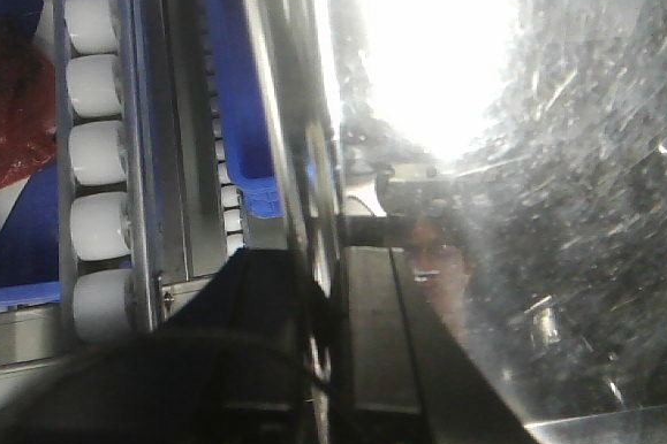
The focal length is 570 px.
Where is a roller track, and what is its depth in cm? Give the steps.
Position in the image: (96, 146)
Opposite edges: (58, 129), (125, 127)
Span in the image = √((125 − 58)² + (129 − 127)²) = 67 px
True span ≈ 3.1 cm
Distance = focal length × true span / span in the image = 570 × 3.1 / 67 = 26.4 cm
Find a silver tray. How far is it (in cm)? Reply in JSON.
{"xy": [576, 146], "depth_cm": 13.3}
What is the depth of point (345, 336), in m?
0.085
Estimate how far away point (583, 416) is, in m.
0.154
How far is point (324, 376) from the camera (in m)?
0.087
